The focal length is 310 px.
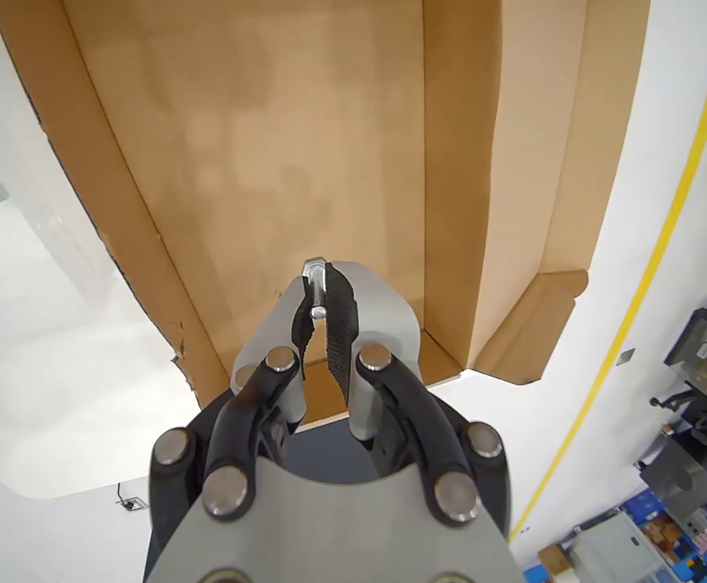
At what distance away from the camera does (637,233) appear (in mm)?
1358

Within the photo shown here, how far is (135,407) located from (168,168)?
0.763 ft

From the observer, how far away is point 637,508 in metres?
4.32

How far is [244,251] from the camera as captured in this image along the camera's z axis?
235 mm

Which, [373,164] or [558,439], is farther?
[558,439]

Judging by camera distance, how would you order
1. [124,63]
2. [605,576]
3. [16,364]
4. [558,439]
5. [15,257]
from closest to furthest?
[124,63]
[15,257]
[16,364]
[558,439]
[605,576]

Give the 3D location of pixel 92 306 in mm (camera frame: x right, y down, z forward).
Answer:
(-200, 12, 225)

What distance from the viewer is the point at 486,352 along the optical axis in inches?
11.73

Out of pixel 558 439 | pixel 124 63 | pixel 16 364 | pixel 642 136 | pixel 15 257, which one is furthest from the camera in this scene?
pixel 558 439

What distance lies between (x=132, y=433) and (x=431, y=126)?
395mm

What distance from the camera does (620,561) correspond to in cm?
392.3

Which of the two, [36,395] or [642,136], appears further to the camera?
[642,136]

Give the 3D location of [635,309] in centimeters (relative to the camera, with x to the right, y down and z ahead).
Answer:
(157.8, 10.7, 167.6)

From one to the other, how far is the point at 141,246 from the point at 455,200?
208 mm

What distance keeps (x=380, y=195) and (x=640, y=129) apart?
144.4 cm

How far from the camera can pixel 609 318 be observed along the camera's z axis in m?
1.66

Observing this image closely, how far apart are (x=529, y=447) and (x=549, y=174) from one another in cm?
263.0

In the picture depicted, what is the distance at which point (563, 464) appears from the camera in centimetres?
267.7

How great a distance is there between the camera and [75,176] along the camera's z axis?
12.9 cm

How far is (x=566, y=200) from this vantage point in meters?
0.34

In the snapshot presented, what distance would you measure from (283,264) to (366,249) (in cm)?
7.0

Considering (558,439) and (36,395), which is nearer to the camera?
(36,395)

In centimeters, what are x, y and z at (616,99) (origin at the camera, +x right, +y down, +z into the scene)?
(25.8, -18.9, 28.3)
